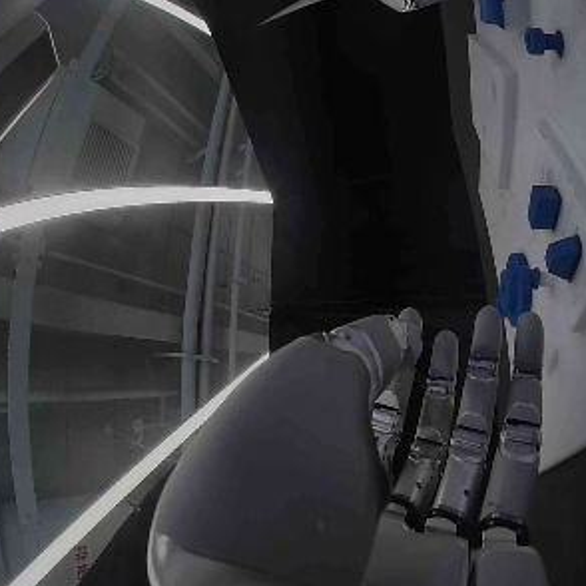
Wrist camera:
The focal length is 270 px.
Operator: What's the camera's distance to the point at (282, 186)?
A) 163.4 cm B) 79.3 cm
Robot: A)
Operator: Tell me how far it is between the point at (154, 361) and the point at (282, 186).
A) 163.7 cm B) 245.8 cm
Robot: A)
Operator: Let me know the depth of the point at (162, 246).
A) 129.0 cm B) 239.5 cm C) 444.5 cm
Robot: B)
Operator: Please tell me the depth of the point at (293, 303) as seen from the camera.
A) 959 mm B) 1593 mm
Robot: B)
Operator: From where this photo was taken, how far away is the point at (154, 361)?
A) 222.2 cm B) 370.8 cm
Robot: A)
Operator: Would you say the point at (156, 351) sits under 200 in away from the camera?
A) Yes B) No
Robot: A)
